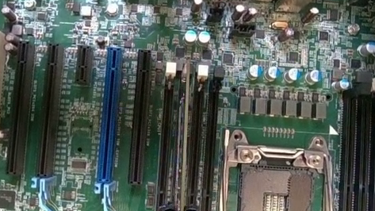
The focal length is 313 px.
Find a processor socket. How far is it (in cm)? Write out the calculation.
Pixel: (273, 197)
Edges: (220, 191), (332, 201)
Size in pixels = sqrt((332 - 220)**2 + (201 - 191)**2) = 112 px
True size ~ 7.5 cm
Depth = focal length * true size / size in pixels = 313 * 7.5 / 112 = 21.0 cm
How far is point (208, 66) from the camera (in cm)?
19.7
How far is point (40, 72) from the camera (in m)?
0.21
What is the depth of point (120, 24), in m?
0.22
